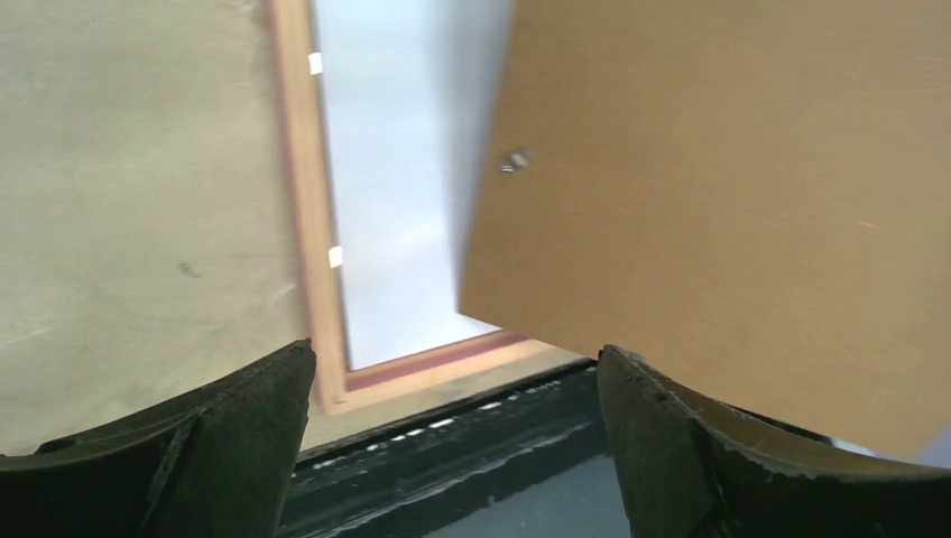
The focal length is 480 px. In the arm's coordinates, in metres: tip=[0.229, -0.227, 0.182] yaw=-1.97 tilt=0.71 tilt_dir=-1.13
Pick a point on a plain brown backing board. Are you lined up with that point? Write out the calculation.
Plain brown backing board: pixel (714, 230)
Where the gripper would land if it went straight down: (326, 230)
Offset right in the picture ≈ 0.176 m
Offset up in the picture ≈ 0.009 m
Picture right, in the arm's axes = (cos(yaw), sin(yaw)) = (cos(-1.97), sin(-1.97)) = (-0.389, -0.921)
Picture up, in the arm's axes = (-sin(yaw), cos(yaw)) = (0.921, -0.389)
Move = offset right × picture right + offset up × picture up = 0.176 × (-0.389, -0.921) + 0.009 × (0.921, -0.389) = (-0.060, -0.166) m
New position = tip + move = (0.229, -0.227) + (-0.060, -0.166) = (0.169, -0.393) m
Distance to move = √((-0.060)² + (-0.166)²) = 0.177 m
Lined up (within 0.02 m)? 0.177 ≥ 0.02, so no
